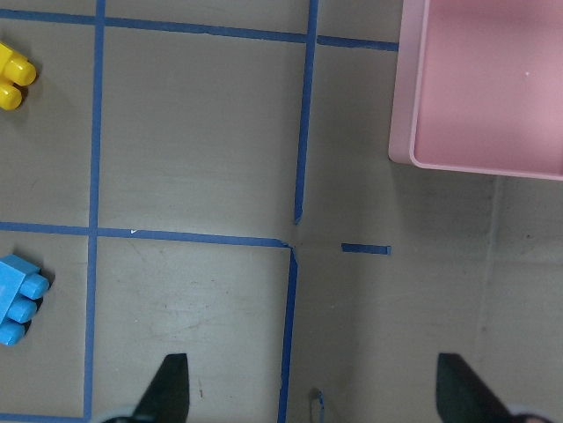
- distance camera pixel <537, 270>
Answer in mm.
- 506 mm
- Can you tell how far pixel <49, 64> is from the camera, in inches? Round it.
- 18 in
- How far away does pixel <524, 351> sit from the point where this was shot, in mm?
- 515 mm
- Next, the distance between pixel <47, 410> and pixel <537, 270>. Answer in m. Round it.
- 0.63 m
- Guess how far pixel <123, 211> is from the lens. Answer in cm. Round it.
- 48 cm
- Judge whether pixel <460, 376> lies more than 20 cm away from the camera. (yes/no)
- No
